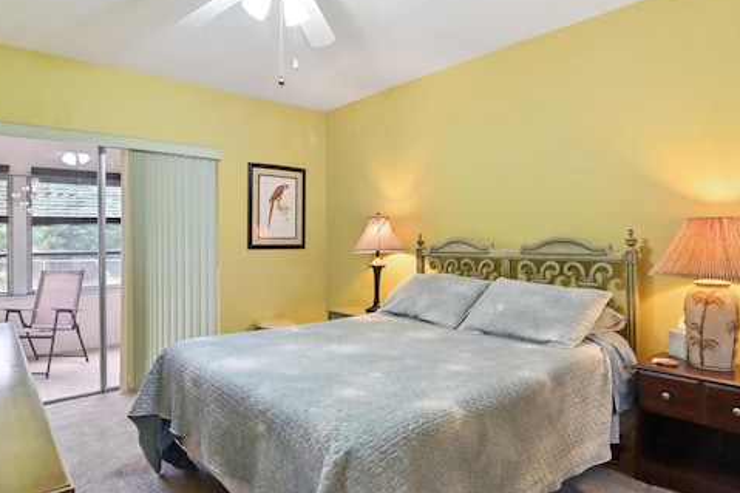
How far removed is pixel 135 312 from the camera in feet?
11.8

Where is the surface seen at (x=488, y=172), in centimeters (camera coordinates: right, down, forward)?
(84, -54, 349)

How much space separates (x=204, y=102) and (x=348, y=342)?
260cm

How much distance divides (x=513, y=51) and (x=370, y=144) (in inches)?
58.3

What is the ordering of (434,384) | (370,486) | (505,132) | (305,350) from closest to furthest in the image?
(370,486) < (434,384) < (305,350) < (505,132)

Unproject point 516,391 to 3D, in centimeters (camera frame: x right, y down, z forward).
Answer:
(54, 55, 188)

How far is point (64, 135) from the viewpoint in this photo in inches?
125

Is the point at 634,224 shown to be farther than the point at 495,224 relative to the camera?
No

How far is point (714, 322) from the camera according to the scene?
2.35 m

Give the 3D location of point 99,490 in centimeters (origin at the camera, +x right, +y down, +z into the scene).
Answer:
(-129, 116, 218)

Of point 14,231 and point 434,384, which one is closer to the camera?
point 434,384

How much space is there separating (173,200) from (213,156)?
20.4 inches

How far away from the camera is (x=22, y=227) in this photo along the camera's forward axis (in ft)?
14.6

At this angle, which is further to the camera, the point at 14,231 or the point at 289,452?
the point at 14,231

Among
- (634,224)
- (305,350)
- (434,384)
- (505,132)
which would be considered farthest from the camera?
(505,132)

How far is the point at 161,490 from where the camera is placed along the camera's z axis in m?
2.21

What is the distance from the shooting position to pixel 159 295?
3724mm

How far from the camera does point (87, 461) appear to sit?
8.09 ft

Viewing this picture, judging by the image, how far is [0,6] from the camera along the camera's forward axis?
7.98ft

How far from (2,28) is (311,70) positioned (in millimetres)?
2041

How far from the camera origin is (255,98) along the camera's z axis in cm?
426

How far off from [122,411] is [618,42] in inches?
155

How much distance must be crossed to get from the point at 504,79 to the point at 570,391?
7.04 ft
